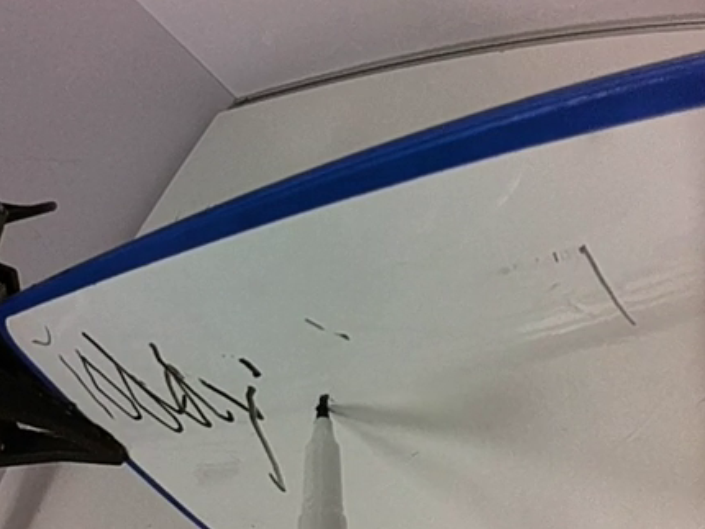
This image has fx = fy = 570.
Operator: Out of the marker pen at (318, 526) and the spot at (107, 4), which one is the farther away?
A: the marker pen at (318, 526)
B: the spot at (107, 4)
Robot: B
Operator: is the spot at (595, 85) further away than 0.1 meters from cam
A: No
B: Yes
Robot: A
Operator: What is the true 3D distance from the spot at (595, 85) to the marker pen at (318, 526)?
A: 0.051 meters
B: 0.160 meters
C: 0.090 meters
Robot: C
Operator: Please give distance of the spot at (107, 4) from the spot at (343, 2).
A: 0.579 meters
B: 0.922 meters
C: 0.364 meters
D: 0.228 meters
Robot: C
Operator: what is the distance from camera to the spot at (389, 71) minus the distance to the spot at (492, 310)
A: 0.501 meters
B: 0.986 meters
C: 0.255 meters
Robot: A
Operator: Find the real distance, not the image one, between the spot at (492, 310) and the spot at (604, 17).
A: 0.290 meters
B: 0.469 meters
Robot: B
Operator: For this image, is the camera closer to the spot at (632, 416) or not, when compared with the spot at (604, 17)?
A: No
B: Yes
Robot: B
